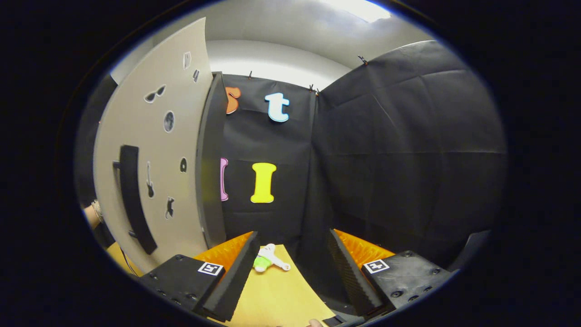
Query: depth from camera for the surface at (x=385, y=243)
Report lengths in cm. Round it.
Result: ~20 cm
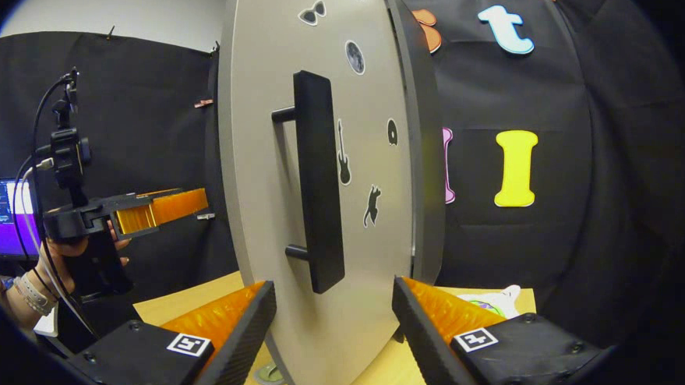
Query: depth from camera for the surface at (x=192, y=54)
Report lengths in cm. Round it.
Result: ~51 cm
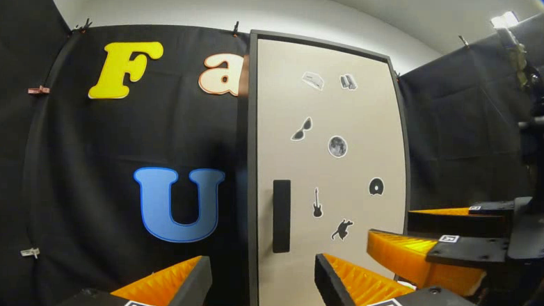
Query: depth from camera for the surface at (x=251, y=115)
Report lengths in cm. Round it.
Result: ~41 cm
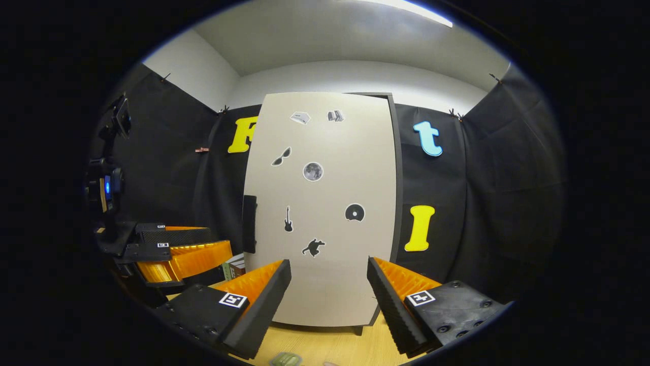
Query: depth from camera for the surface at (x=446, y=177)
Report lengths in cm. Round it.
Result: ~31 cm
